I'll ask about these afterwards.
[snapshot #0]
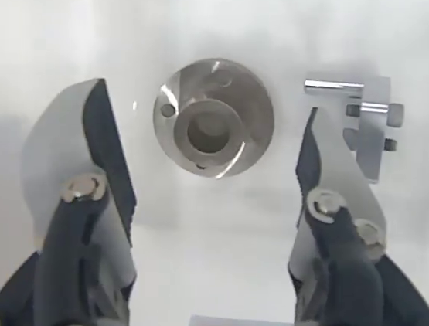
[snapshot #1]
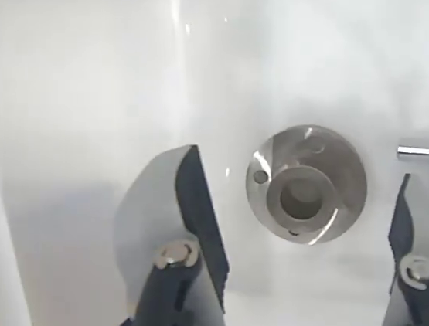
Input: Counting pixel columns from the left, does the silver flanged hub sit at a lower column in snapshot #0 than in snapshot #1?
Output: Yes.
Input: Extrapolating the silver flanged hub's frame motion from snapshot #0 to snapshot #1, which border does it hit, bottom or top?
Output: Bottom.
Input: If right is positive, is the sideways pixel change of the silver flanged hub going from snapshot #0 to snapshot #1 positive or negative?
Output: Positive.
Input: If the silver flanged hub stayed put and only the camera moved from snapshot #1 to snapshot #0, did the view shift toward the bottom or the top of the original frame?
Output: The bottom.
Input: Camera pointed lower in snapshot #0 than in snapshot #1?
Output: Yes.
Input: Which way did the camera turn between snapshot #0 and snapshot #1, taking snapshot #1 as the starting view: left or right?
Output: Right.
